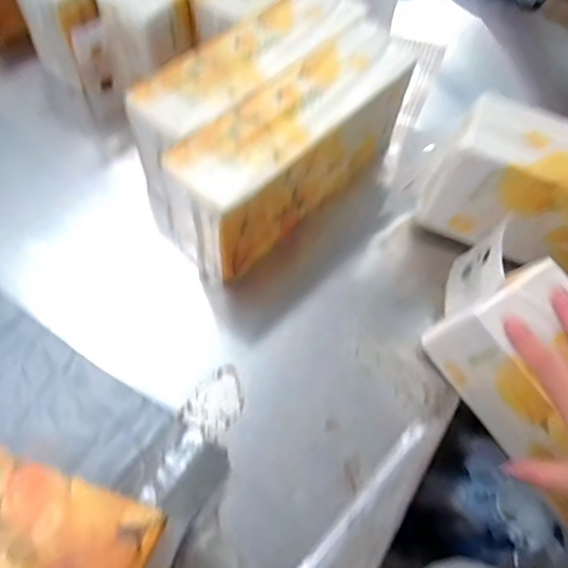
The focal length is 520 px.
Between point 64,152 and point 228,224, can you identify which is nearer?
point 228,224

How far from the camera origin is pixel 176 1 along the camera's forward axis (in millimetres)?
592

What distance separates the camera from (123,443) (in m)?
0.463

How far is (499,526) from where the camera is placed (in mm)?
550

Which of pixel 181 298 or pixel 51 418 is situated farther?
pixel 181 298

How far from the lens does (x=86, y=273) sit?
0.577 m

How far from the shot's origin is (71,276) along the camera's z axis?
56.9cm

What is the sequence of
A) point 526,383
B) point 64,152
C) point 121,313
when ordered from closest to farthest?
point 526,383 < point 121,313 < point 64,152

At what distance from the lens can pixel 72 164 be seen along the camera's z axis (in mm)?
655

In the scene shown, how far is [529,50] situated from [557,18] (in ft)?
0.370

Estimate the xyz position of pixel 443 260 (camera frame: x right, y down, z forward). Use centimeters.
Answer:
(19.0, -2.8, 61.6)

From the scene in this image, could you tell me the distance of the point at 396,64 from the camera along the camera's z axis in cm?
55.4

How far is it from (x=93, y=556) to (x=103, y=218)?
394mm

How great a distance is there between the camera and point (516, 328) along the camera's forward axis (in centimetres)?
40.1

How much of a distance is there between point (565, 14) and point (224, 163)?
0.758 meters

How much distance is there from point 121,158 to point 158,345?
27.8 cm

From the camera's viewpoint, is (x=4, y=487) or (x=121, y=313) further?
(x=121, y=313)

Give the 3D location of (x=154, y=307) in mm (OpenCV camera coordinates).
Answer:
(-142, 26, 567)

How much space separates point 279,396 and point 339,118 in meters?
0.286

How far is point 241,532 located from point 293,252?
0.337 m

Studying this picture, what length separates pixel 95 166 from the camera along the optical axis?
0.660 metres

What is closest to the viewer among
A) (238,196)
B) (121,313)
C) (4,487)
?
(4,487)

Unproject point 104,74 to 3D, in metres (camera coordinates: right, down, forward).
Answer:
(-0.221, -0.259, 0.635)
